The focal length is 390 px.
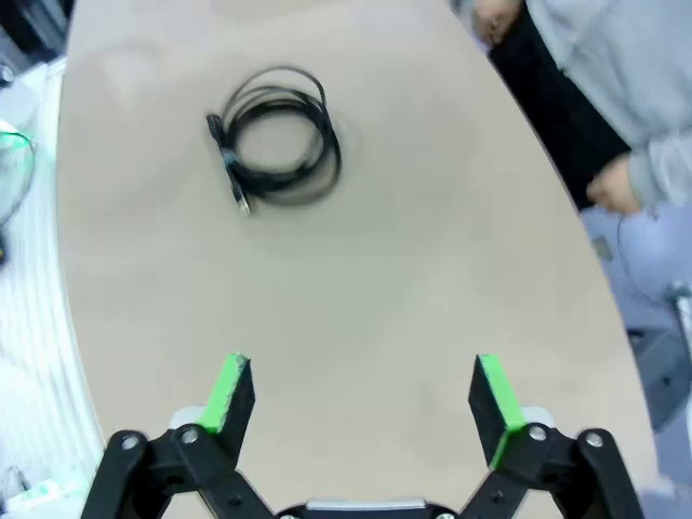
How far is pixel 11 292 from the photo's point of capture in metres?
0.506

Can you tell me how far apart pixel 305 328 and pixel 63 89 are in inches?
20.06

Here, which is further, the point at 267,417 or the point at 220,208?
the point at 220,208

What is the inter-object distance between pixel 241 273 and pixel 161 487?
1.004 feet

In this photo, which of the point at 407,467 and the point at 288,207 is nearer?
the point at 407,467

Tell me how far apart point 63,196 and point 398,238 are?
41.1 cm

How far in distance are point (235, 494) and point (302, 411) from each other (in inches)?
11.62

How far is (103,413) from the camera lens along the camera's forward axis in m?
0.339

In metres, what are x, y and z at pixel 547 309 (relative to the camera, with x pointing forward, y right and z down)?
(0.388, 0.215, 0.045)

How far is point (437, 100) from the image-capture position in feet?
1.455

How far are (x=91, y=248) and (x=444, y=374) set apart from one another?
0.406m

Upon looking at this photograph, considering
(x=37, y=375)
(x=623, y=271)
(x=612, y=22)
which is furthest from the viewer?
(x=623, y=271)

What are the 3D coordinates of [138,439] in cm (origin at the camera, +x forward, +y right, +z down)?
(8.5, -5.4, 4.4)

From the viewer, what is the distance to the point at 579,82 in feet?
1.487

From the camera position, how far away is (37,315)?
19.67 inches

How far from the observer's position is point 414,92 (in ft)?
1.460

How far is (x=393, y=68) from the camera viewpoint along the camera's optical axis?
453 mm

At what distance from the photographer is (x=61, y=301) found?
19.98 inches

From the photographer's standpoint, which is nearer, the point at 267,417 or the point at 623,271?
the point at 267,417

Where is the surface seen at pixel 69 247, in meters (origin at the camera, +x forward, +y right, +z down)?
(0.381, -0.327, -0.025)

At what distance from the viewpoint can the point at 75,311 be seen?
36.4cm

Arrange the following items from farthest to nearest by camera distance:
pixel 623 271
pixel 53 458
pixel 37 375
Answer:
pixel 623 271
pixel 37 375
pixel 53 458

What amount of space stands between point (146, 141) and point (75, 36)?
0.327 meters
